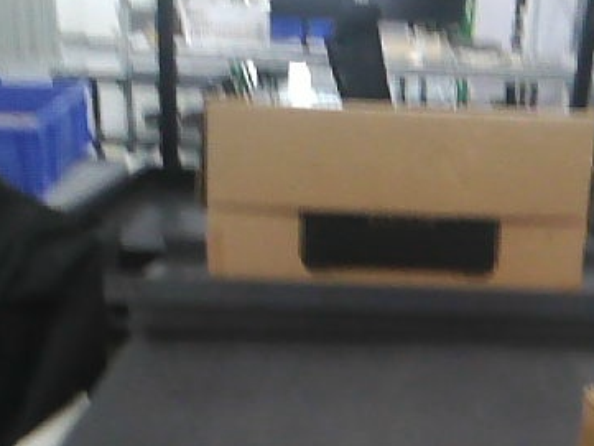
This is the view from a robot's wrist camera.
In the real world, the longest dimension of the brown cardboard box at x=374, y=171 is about 17.5 in.
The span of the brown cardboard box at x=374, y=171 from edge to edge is 8.0 in.
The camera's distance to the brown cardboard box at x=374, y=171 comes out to 36.8 in.
